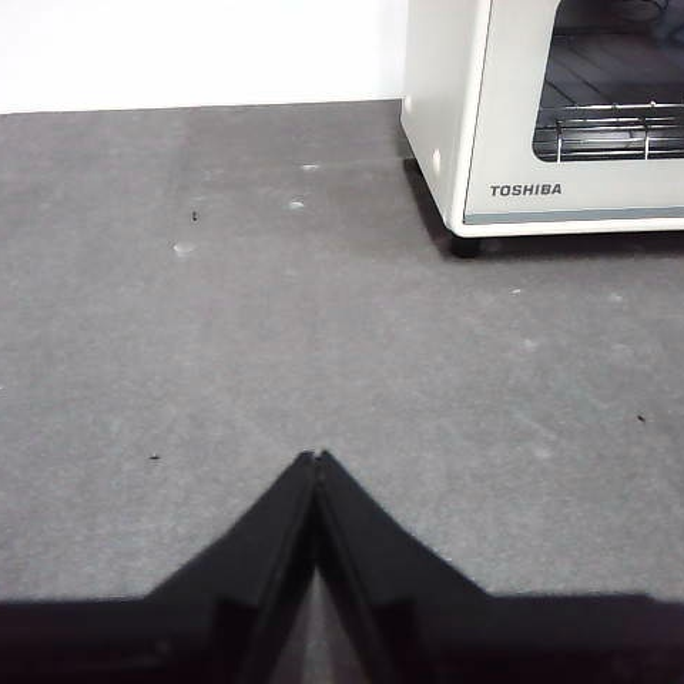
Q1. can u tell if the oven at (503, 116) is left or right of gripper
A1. right

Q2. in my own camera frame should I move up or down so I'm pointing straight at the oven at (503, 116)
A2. up

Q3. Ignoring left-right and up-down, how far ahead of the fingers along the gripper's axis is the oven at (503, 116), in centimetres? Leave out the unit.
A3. 26

